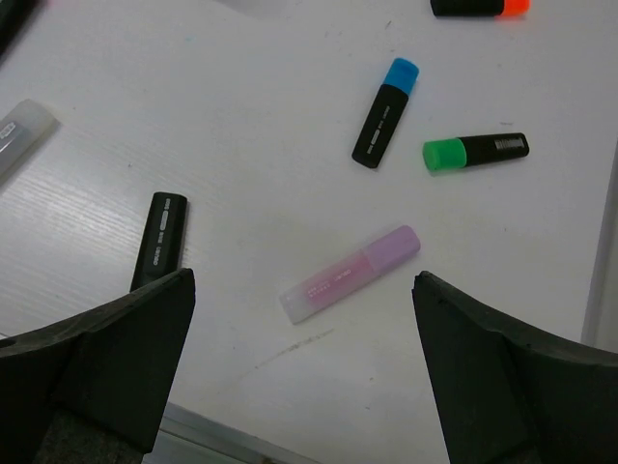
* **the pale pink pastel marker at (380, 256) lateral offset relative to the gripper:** right 5.6 cm
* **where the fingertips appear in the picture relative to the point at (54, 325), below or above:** above
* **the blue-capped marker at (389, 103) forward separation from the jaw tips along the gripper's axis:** 20.8 cm
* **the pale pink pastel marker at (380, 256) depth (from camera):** 30.2 cm
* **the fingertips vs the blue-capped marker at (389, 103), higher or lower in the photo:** lower
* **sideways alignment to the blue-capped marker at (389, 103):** right 6.6 cm
